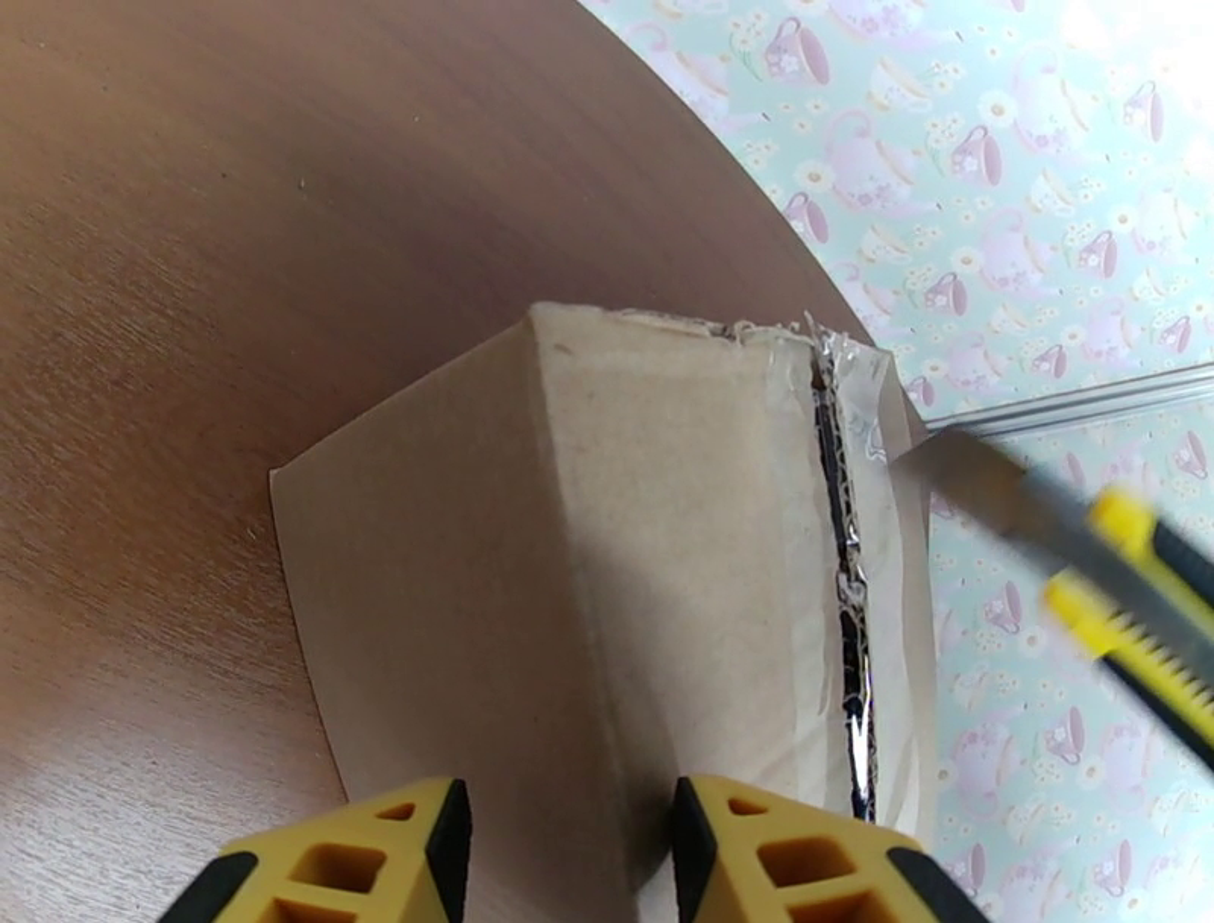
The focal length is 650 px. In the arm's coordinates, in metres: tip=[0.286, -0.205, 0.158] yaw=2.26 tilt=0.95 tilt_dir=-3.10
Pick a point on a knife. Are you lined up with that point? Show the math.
Knife: pixel (1102, 597)
Going straight down, the gripper lands at: (592, 791)
Offset right in the image ≈ 0.062 m
Offset up in the image ≈ 0.024 m
Image right, in the arm's axes = (cos(yaw), sin(yaw)) = (cos(2.26), sin(2.26)) = (-0.636, 0.772)
Image up, in the arm's axes = (-sin(yaw), cos(yaw)) = (-0.772, -0.636)
Move = offset right · image right + offset up · image up = 0.062 · (-0.636, 0.772) + 0.024 · (-0.772, -0.636) = (-0.058, 0.033) m
Goal = tip + move = (0.286, -0.205) + (-0.058, 0.033) = (0.228, -0.172) m
Length of the move = √((-0.058)² + 0.033²) = 0.067 m
Lined up (within 0.02 m)? 0.067 ≥ 0.02, so no
